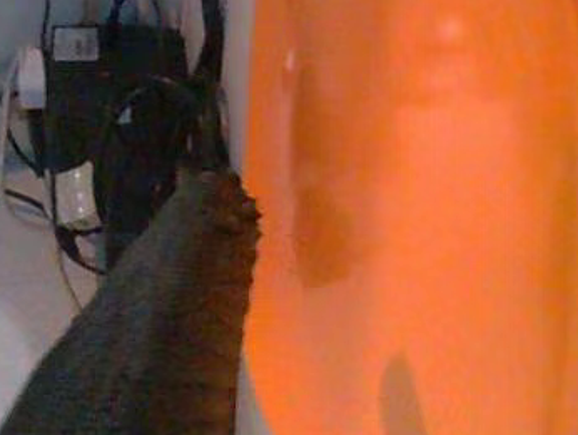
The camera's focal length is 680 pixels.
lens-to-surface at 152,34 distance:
55.9 cm.
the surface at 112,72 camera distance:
53.5 cm.
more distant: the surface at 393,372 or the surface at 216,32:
The surface at 216,32.
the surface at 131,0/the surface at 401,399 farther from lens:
The surface at 131,0.
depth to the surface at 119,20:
56.8 cm.
